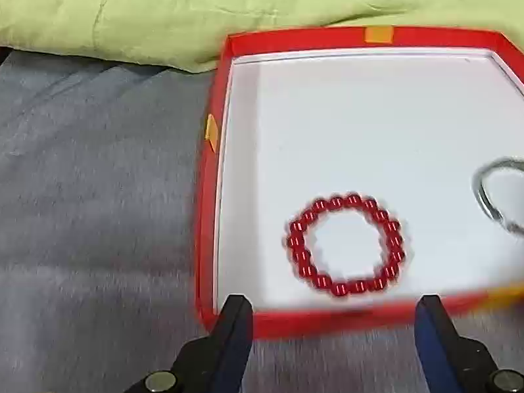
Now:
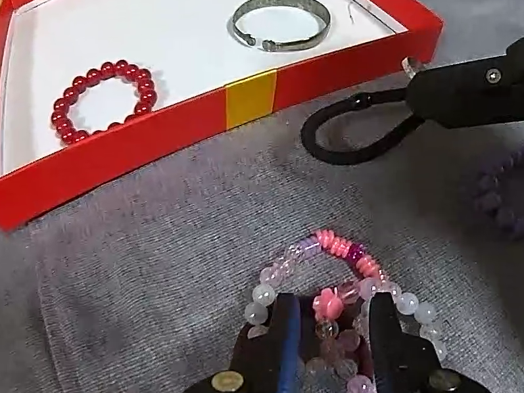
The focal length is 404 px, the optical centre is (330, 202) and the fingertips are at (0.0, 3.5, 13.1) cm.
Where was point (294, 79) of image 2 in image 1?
out of view
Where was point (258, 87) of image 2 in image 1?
[512, 297]
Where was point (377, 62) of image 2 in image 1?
out of view
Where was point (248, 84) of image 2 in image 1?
[507, 295]
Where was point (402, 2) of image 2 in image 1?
out of view
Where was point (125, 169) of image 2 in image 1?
[359, 327]
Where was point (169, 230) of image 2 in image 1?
out of view
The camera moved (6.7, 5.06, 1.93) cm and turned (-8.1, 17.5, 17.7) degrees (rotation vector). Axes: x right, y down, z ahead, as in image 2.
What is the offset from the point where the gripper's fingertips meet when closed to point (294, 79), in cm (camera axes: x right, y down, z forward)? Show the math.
Same point in image 1: out of view, so can't triangulate
Estimated depth: about 18.5 cm
Right of the camera: about -1.7 cm
Down from the camera: about -5.9 cm
From the fingertips = (right, down, depth) - fingertips = (-1.7, -5.9, 18.5) - (0.0, 3.5, 13.1) = (-1.7, -9.4, 5.4) cm
Between the fingers? no
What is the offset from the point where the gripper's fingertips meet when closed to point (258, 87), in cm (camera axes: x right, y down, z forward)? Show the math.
Same point in image 1: (512, 297)
Lens distortion: too large to triangulate
Estimated depth: about 17.6 cm
Right of the camera: about -3.3 cm
Down from the camera: about -5.2 cm
From the fingertips = (right, down, depth) - fingertips = (-3.3, -5.2, 17.6) - (0.0, 3.5, 13.1) = (-3.3, -8.7, 4.5) cm
Between the fingers? no
